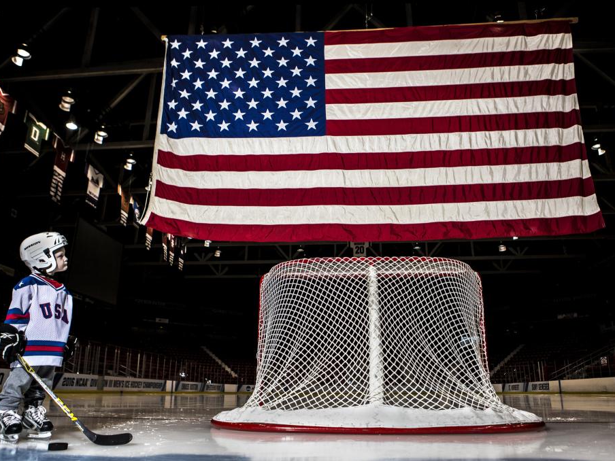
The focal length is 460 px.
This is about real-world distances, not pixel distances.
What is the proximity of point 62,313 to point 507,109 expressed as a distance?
4821 millimetres

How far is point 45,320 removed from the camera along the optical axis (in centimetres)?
348

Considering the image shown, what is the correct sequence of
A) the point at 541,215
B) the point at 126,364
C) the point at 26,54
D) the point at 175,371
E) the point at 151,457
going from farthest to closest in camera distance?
the point at 175,371
the point at 126,364
the point at 26,54
the point at 541,215
the point at 151,457

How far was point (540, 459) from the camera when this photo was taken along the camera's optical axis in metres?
2.49

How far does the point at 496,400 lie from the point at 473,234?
5.23 feet

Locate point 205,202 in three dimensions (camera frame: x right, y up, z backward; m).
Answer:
(-1.10, 0.31, -5.04)

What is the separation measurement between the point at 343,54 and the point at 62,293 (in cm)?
400

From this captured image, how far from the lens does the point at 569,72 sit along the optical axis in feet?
17.1

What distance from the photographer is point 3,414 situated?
3.15 m

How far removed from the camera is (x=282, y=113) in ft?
17.5

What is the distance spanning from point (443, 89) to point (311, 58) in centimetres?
160

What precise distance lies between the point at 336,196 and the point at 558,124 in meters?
2.57

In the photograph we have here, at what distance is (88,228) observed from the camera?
511 inches

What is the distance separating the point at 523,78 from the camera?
5.26m

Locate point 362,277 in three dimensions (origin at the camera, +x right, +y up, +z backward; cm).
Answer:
(58, -49, -486)

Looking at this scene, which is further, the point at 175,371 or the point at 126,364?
the point at 175,371

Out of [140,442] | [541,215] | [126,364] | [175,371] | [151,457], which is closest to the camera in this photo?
[151,457]

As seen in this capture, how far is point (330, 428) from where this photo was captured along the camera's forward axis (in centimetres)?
374

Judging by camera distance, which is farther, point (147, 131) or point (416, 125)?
point (147, 131)

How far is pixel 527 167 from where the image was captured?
4.90 m

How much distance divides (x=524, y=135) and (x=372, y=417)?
3384 millimetres

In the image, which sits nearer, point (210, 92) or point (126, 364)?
point (210, 92)

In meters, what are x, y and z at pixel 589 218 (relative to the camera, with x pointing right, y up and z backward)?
(2.87, 0.12, -4.71)
